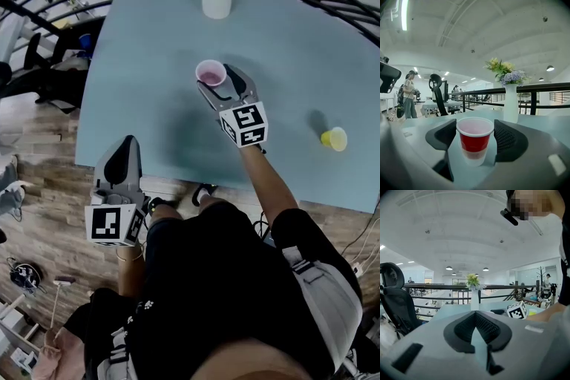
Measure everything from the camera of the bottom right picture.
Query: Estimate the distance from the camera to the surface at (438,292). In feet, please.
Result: 16.2 feet
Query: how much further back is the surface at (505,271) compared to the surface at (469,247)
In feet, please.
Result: 1.9 feet
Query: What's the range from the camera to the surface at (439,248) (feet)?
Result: 10.3 feet
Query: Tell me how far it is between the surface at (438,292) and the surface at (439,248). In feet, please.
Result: 13.0 feet
